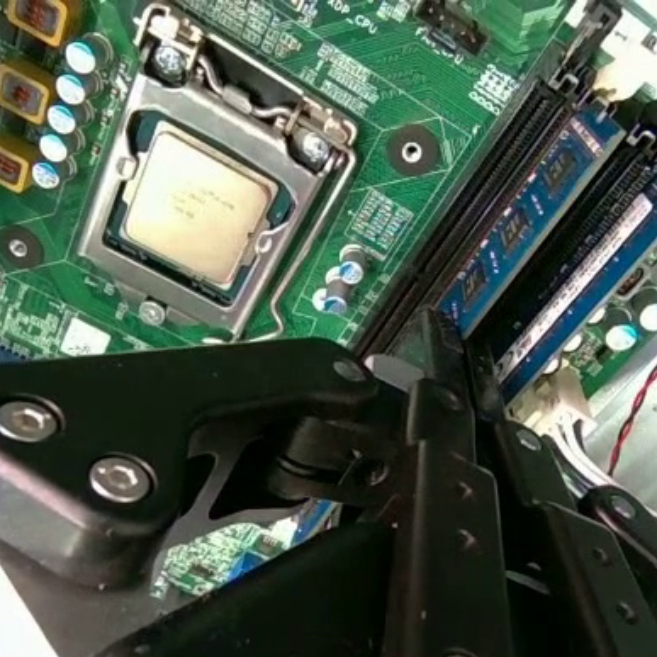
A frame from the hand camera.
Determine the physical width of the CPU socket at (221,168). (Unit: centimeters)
I'd say 5.0 cm.
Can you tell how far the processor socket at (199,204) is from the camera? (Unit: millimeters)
I'd estimate 159 mm.
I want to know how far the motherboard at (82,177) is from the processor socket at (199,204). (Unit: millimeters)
That's roughly 31 mm.
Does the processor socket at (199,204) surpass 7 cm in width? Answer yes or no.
no
